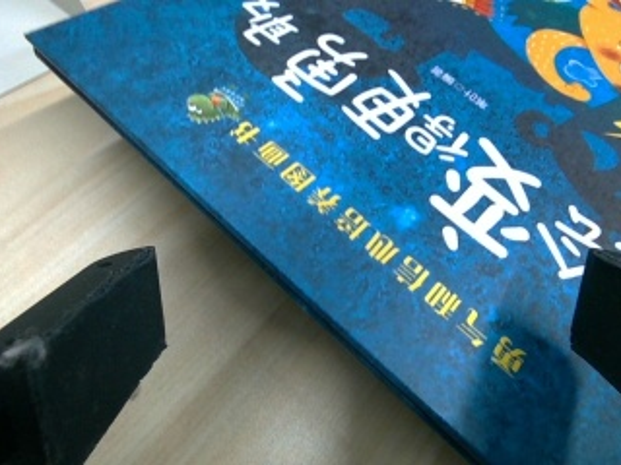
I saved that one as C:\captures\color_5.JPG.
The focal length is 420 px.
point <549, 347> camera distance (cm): 9
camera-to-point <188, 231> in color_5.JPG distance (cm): 14
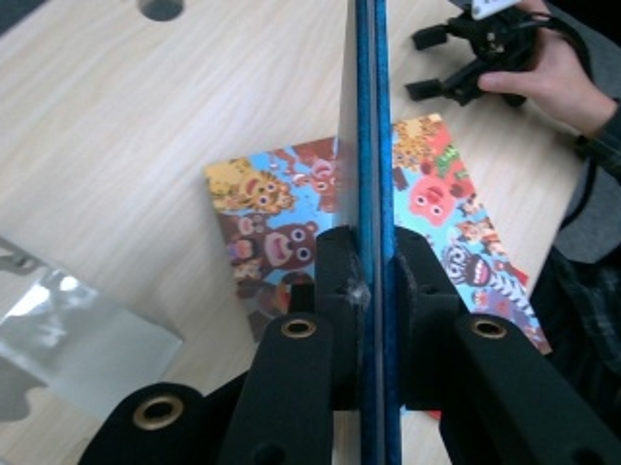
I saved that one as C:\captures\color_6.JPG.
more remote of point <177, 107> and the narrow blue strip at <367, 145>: point <177, 107>
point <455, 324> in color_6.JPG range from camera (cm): 7
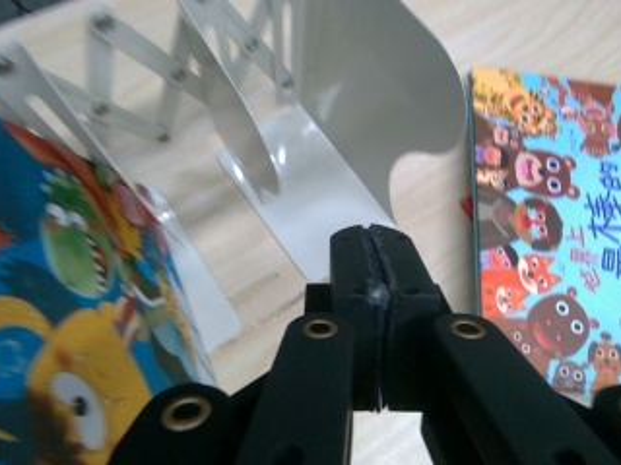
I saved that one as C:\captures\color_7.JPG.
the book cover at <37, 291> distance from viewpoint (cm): 18
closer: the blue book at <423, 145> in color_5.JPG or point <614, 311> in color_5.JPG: point <614, 311> in color_5.JPG
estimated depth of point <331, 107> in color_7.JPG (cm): 32
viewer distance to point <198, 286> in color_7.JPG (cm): 32
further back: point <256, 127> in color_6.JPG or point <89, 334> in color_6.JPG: point <256, 127> in color_6.JPG
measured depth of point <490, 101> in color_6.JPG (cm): 51
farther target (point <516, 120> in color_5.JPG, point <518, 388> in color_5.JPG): point <516, 120> in color_5.JPG
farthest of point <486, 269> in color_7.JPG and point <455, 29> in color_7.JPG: point <455, 29> in color_7.JPG
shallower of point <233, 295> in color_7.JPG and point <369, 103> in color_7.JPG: point <369, 103> in color_7.JPG
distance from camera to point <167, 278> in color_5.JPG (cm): 13
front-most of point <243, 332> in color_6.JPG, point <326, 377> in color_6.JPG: point <326, 377> in color_6.JPG
